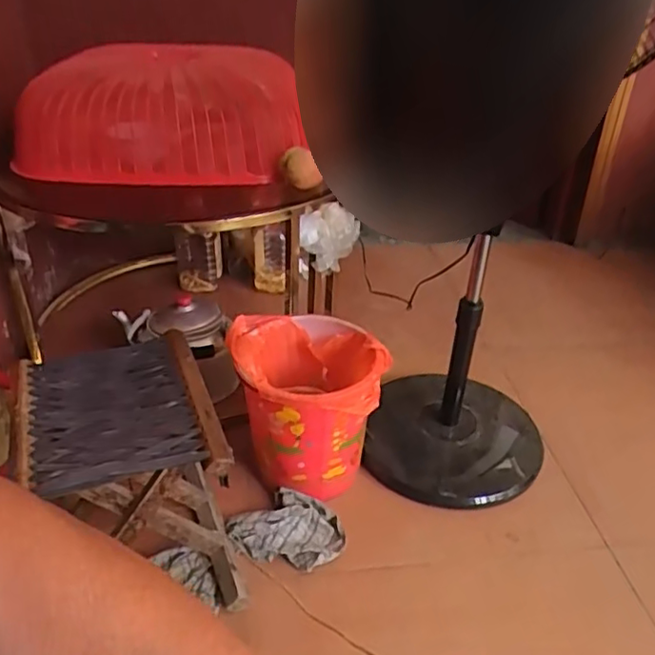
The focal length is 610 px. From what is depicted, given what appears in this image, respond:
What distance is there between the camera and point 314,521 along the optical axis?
1.03 m

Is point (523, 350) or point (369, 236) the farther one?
point (369, 236)

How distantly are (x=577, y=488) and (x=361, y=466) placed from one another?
39.8 cm

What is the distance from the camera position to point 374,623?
99.1 cm

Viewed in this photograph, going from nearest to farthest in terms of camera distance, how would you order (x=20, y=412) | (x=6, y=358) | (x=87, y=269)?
(x=20, y=412), (x=6, y=358), (x=87, y=269)

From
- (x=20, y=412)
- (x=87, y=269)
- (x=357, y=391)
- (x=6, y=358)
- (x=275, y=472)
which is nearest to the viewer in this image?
(x=20, y=412)

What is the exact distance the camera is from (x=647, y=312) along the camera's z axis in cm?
180.7

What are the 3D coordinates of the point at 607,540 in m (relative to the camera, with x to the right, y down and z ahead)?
(0.479, 0.364, 1.045)

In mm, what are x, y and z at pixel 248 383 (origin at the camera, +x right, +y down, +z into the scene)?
(-124, 87, 954)

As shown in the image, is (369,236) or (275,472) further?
(369,236)

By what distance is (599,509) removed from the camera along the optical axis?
1.09 metres

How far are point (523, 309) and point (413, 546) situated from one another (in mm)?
769

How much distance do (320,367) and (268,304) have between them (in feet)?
1.96

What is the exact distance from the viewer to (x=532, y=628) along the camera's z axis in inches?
37.00

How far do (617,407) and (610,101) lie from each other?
974 millimetres

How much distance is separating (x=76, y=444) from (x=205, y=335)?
0.49m

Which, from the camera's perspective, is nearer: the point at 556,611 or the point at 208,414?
the point at 208,414

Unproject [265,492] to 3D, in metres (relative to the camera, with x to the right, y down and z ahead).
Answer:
(-0.115, 0.303, 1.122)

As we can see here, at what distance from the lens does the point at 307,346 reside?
3.569 ft

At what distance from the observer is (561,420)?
1246 mm

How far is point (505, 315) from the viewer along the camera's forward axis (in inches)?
59.07

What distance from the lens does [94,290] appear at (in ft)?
5.41

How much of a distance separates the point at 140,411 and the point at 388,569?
48.3cm
